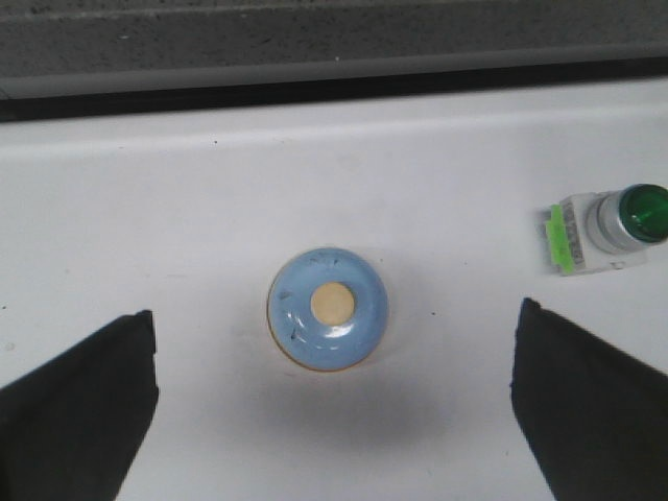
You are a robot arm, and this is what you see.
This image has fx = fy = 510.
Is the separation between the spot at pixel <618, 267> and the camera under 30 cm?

Yep

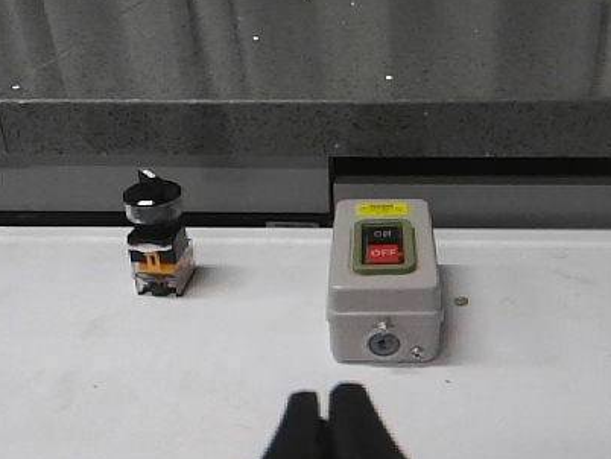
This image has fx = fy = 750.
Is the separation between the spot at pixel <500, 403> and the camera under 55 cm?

Yep

